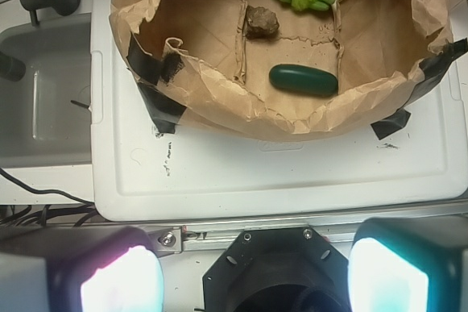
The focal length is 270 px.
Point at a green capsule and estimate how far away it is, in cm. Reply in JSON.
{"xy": [303, 80], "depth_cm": 27.3}
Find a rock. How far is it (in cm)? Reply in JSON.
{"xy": [261, 23], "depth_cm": 28.1}
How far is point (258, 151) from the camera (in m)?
0.287
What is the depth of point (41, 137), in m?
0.309
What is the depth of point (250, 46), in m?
0.294
